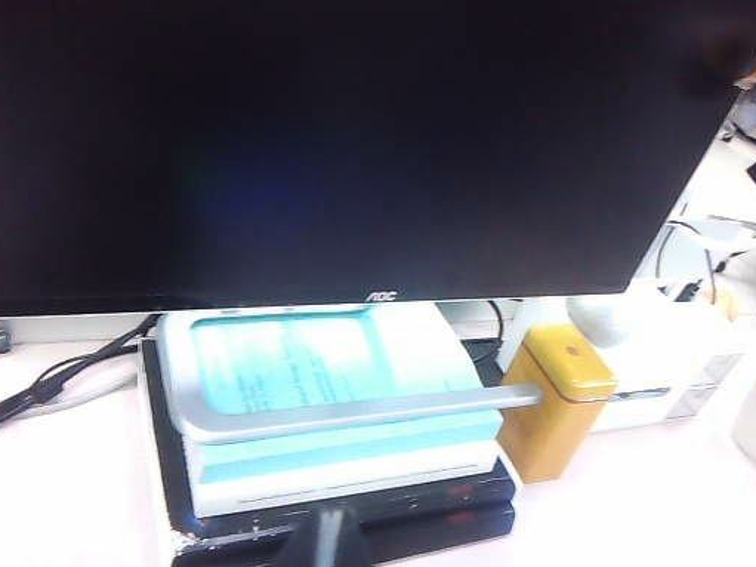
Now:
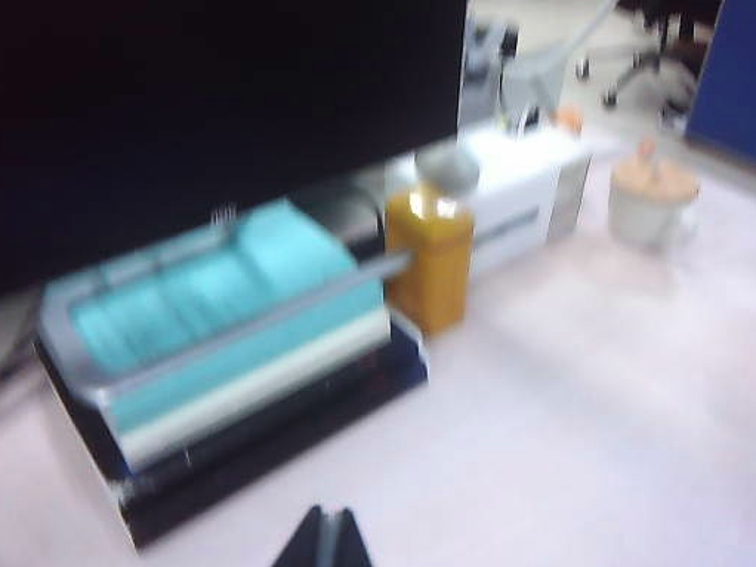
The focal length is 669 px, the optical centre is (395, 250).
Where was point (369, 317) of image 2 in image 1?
[478, 443]
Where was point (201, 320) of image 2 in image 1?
[316, 388]
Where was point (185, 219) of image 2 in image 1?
[347, 287]
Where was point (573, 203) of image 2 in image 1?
[704, 392]
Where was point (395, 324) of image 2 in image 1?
[500, 458]
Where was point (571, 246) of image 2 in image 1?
[688, 435]
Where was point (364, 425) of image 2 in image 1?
[432, 558]
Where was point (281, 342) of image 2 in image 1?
[386, 441]
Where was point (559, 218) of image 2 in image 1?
[686, 403]
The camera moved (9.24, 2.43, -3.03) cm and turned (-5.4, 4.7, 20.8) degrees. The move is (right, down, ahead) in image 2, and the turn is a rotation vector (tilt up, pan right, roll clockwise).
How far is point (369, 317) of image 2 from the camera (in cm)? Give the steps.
Match in image 1: (478, 443)
Lens distortion: small
Without the rotation = (478, 443) rotated by (5.4, -4.7, -20.8) degrees = (473, 345)
Disparity in x = 473 − 369 = 104 px
Pixels from centre = 473 − 395 = 78 px
Depth = (focal length × move right − pixels from centre × move ahead) / disparity = (669 × 9.24 − 78 × (-3.03)) / 104 = (6181.56 − (-236.34)) / 104 = 6417.9 / 104 = 61.7 cm
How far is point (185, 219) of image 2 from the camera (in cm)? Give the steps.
Match in image 1: (347, 287)
Lens distortion: small
Without the rotation = (347, 287) rotated by (5.4, -4.7, -20.8) degrees = (298, 250)
Disparity in x = 298 − 185 = 113 px
Pixels from centre = 298 − 395 = -97 px
Depth = (focal length × move right − pixels from centre × move ahead) / disparity = (669 × 9.24 − (-97) × (-3.03)) / 113 = (6181.56 − 293.91) / 113 = 5887.65 / 113 = 52.1 cm
